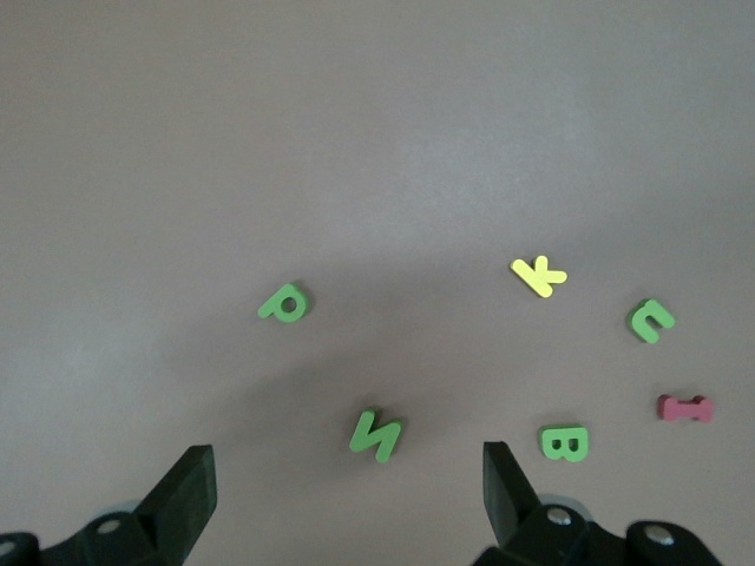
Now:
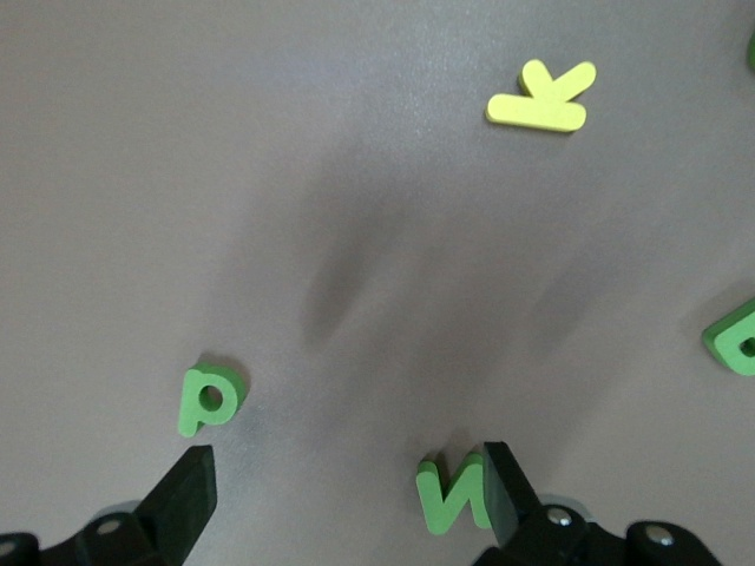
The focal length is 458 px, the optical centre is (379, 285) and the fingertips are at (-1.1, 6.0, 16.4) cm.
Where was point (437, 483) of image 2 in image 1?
[372, 422]
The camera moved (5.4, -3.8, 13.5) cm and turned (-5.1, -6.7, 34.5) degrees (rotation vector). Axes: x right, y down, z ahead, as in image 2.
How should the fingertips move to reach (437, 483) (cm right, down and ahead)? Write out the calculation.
Match in image 1: (372, 422)
Lens distortion: small
With the camera's turn undone = (372, 422) rotated by (5.1, 6.7, -34.5) degrees = (489, 347)
Disparity in y = 347 − 483 = -136 px
Pixels from centre = 347 − 285 = 62 px
Depth = (focal length × move down − pixels from centre × move ahead) / disparity = (458 × (-3.8) − 62 × 13.5) / (-136) = (-1740.4 − 837) / (-136) = -2577.4 / (-136) = 19.0 cm
Right of the camera = (x − centre x) × depth / focal length = (437 − 379) × 19.0 / 458 = 2.4 cm
Down from the camera = (y − centre y) × depth / focal length = (483 − 285) × 19.0 / 458 = 8.2 cm
From the fingertips = (right, down, depth) − fingertips = (2.4, 8.2, 19.0) − (-1.1, 6.0, 16.4) = (3.5, 2.2, 2.6) cm
Between the fingers? no
